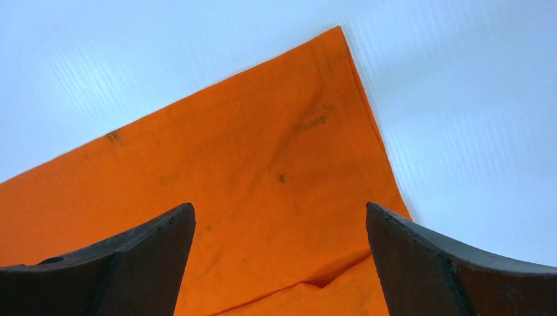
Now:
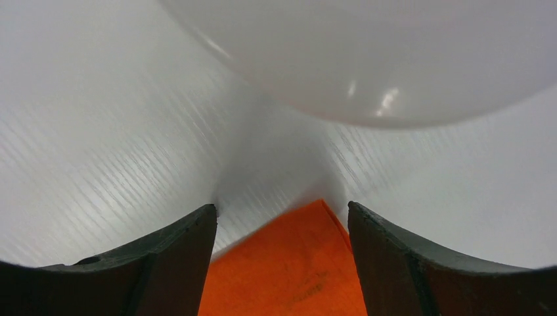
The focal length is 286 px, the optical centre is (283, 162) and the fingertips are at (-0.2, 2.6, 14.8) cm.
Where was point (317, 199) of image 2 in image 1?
[332, 28]
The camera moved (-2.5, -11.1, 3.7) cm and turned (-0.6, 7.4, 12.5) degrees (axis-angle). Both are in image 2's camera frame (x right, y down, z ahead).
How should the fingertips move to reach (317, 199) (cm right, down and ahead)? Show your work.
Match in image 1: (332, 28)
Lens distortion: small
Without the rotation = (332, 28) rotated by (0.6, -7.4, -12.5) degrees = (265, 22)
Shift in y = 22 - 199 = -177 px
Pixels from centre = 22 - 162 = -140 px
Depth = (focal length · move down - pixels from centre · move ahead) / shift = (286 · (-11.1) - (-140) · 3.7) / (-177) = (-3174.6 - (-518)) / (-177) = -2656.6 / (-177) = 15.0 cm
Right of the camera = (x - centre x) · depth / focal length = (317 - 283) · 15.0 / 286 = 1.8 cm
Down from the camera = (y - centre y) · depth / focal length = (199 - 162) · 15.0 / 286 = 1.9 cm
Offset = (right, down, depth) - fingertips = (1.8, 1.9, 15.0) - (-0.2, 2.6, 14.8) = (2.0, -0.7, 0.2) cm
Would closing now pinch that exact spot? maybe
